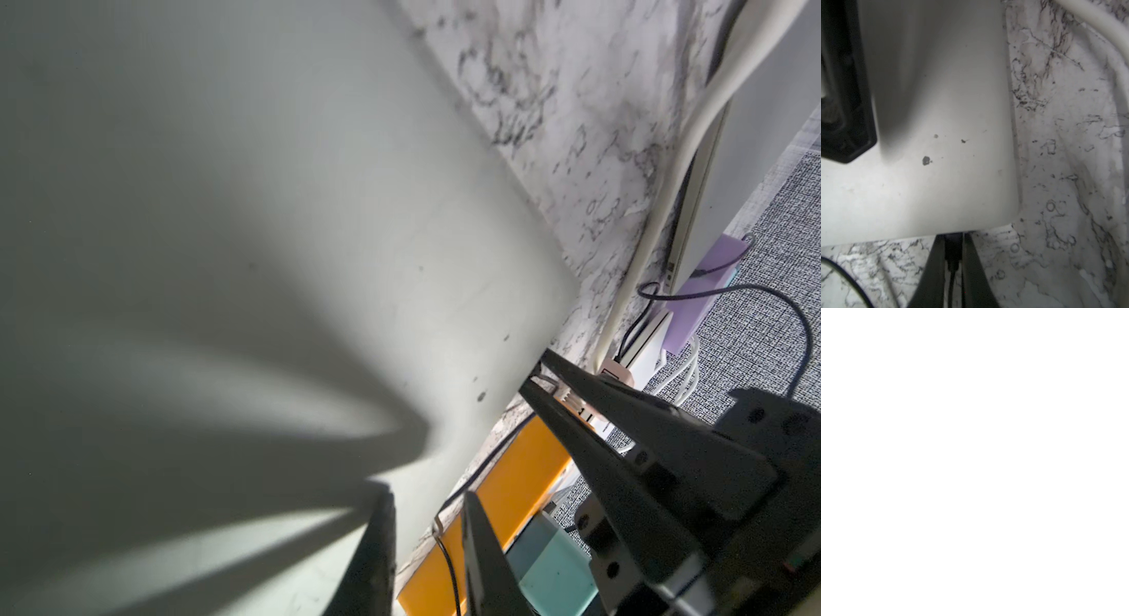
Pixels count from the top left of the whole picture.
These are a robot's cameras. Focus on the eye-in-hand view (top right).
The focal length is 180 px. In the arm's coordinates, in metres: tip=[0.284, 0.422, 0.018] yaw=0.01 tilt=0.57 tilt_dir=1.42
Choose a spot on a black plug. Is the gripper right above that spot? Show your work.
Black plug: pixel (953, 250)
Where the gripper would land: (955, 247)
Gap right in the picture ≈ -0.001 m
Gap up in the picture ≈ 0.001 m
Picture right, in the arm's axes = (cos(yaw), sin(yaw)) = (cos(0.01), sin(0.01)) = (1.000, 0.010)
Picture up, in the arm's axes = (-sin(yaw), cos(yaw)) = (-0.010, 1.000)
Move = gap right × picture right + gap up × picture up = -0.001 × (1.000, 0.010) + 0.001 × (-0.010, 1.000) = (-0.001, 0.001) m
New position = tip + move = (0.284, 0.422) + (-0.001, 0.001) = (0.283, 0.423) m
Length of the move = √((-0.001)² + 0.001²) = 0.001 m
Lined up (within 0.02 m)? 0.001 < 0.02, so yes
